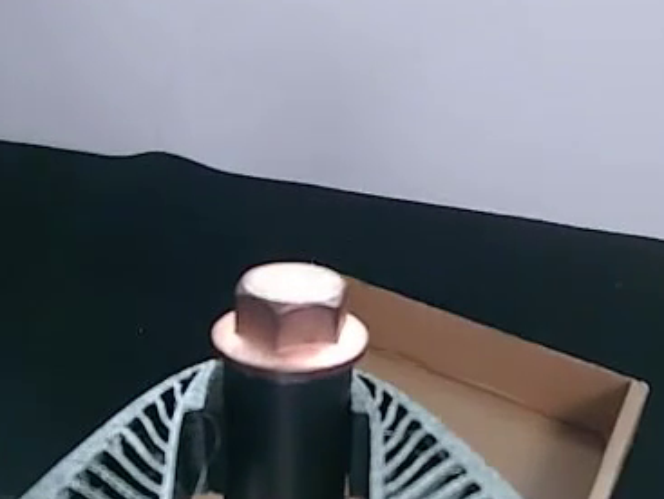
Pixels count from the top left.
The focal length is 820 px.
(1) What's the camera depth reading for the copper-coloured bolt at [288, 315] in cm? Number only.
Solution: 11.6
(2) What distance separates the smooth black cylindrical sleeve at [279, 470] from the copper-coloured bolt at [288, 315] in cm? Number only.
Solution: 2.4
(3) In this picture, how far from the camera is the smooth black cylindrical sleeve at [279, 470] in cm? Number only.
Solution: 12.1
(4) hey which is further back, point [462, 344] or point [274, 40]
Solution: point [274, 40]
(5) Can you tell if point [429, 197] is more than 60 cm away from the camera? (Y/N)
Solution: N
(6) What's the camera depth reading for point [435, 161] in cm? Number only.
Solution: 44.5
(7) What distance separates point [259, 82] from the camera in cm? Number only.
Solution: 45.1
